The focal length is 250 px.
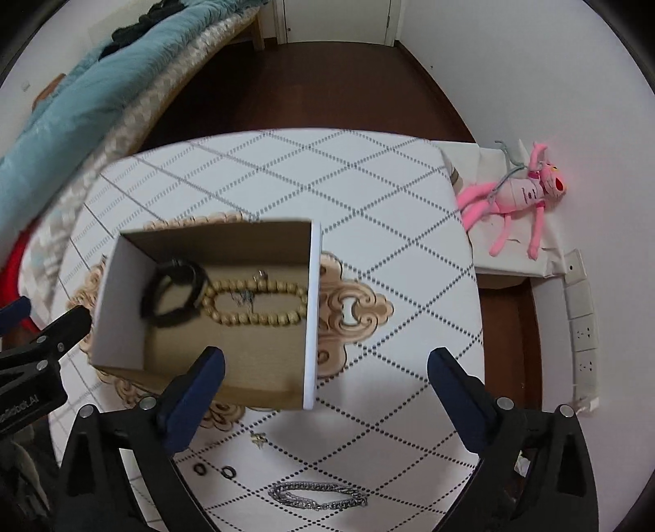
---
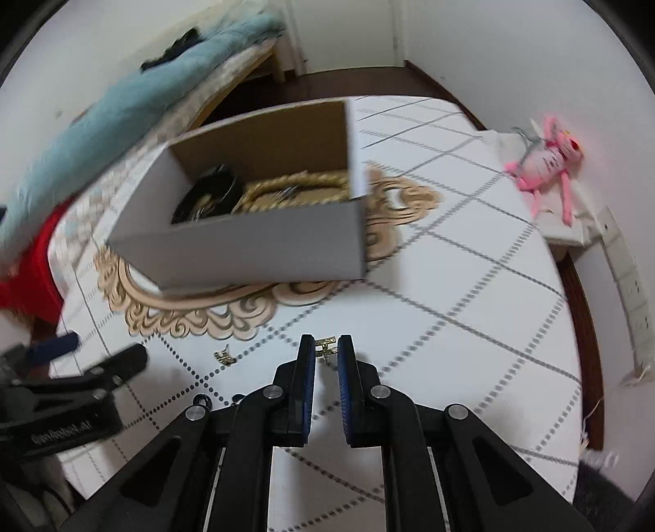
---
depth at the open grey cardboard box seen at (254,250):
0.137 metres
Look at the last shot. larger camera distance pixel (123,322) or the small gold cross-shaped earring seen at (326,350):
pixel (123,322)
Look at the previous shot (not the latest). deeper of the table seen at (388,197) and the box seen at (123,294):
the table
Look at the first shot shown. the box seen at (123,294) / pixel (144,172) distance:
0.219 metres
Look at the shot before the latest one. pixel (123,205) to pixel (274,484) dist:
0.380 metres
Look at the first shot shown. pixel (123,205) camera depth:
0.257 metres
